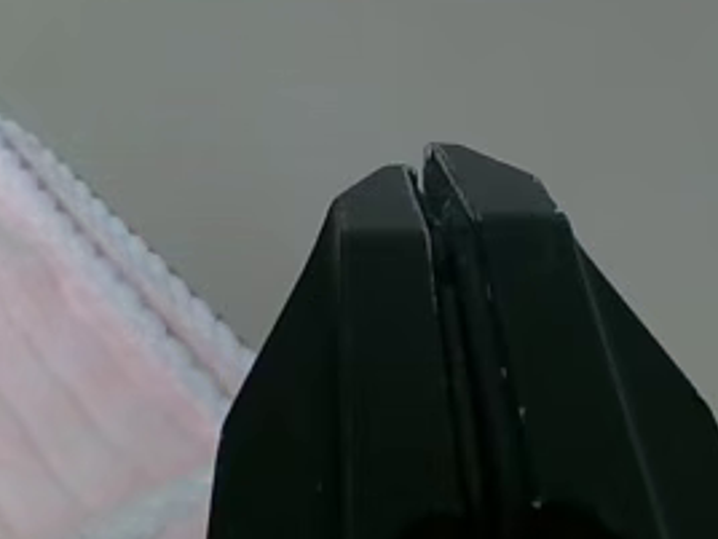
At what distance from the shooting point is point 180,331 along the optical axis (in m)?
0.253

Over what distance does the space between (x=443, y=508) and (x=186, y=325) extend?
200mm

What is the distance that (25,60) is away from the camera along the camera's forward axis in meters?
0.339

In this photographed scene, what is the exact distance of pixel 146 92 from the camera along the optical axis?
0.332m

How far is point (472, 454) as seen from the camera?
6.5 cm

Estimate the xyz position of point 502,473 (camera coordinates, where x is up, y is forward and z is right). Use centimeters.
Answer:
(-1.2, 6.3, 0.8)

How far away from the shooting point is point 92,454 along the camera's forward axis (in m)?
0.217

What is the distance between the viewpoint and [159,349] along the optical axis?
246 millimetres

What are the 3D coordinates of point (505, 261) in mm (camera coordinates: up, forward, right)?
(1, 73, 10)

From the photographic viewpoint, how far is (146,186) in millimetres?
294

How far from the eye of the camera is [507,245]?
0.074 m

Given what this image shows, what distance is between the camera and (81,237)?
271 millimetres

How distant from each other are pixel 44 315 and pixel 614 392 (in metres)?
0.202

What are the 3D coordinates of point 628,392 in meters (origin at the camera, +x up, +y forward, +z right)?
(-0.007, 0.067, 0.016)

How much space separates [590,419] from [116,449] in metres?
0.170

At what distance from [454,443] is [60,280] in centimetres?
21.1
